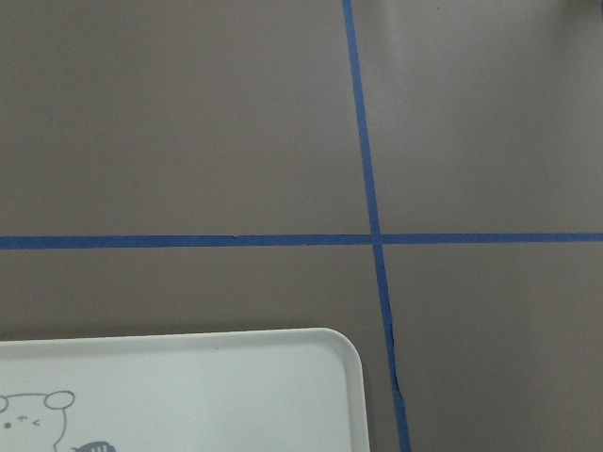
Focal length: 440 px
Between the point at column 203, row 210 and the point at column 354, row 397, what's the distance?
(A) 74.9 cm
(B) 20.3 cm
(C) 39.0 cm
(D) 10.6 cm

(B)

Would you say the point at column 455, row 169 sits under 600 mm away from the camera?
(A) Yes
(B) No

(A)

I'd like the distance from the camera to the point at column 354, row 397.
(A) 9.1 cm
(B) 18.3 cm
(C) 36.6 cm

(C)

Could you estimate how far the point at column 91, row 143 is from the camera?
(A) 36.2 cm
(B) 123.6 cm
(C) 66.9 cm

(A)

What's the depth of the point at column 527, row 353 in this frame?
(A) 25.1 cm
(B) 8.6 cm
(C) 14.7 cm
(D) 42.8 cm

(D)

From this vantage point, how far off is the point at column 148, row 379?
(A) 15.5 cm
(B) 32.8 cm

(B)

